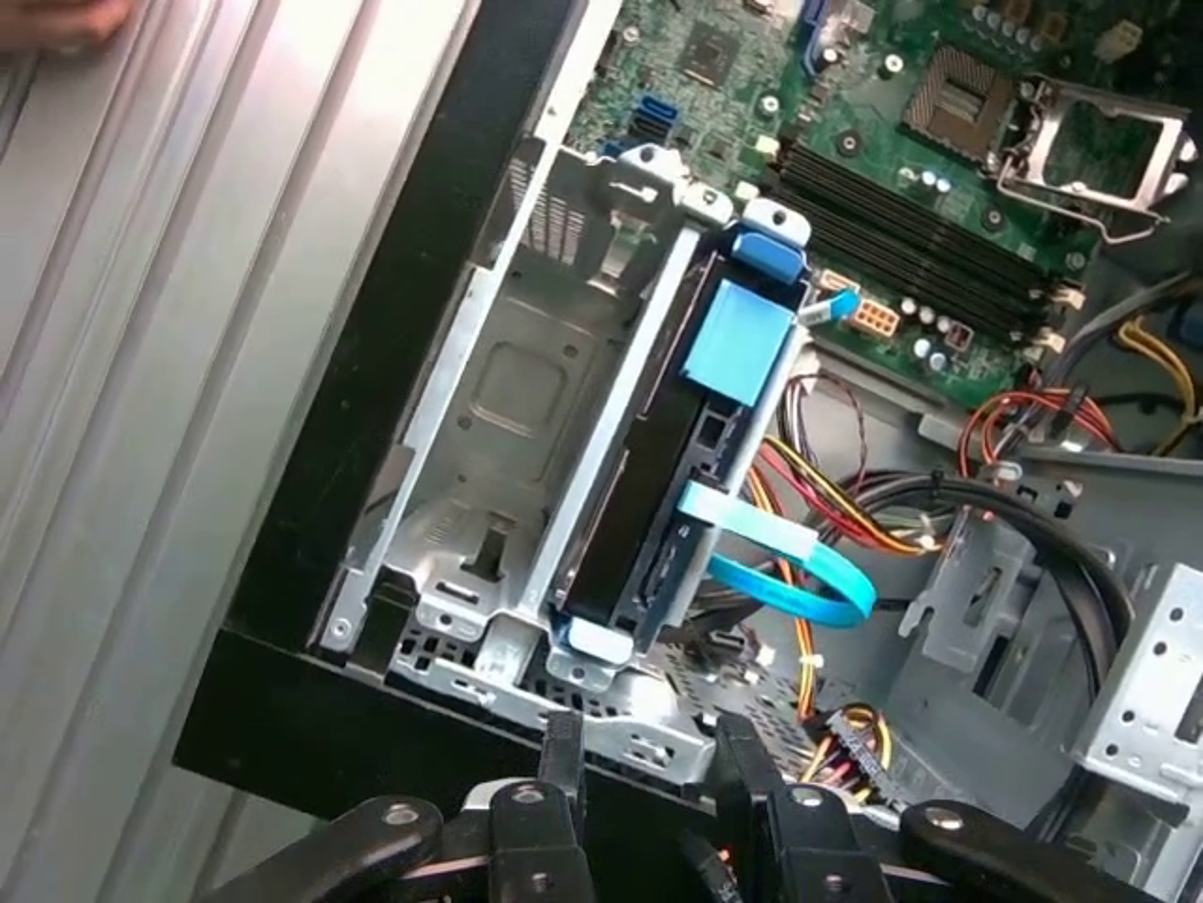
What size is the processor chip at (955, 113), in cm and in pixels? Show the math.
Real size ≈ 3.9 cm
Edge pixels: (941, 144), (981, 63)
Size in pixels = sqrt((981 - 941)^2 + (144 - 63)^2) = 90 px
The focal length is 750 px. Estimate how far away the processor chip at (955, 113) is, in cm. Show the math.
Depth = focal length * real size / size in pixels = 750 * 3.9 / 90 = 32.5 cm
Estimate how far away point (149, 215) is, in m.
0.319
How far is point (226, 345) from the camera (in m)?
0.327
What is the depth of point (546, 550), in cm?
18.9
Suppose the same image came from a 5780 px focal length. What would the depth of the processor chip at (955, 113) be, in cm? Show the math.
Depth = focal length * real size / size in pixels = 5780 * 3.9 / 90 = 250.5 cm
